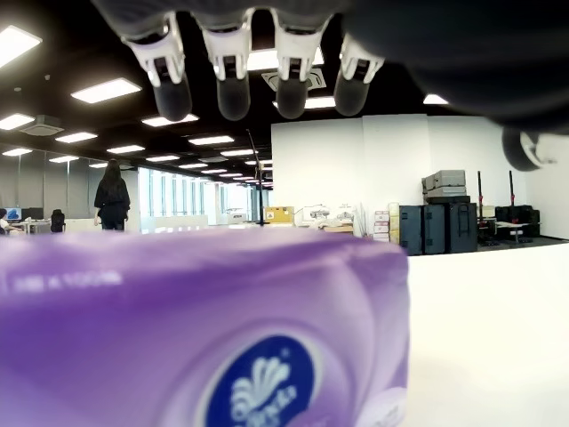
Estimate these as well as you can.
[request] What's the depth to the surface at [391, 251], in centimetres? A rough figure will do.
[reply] 9 cm
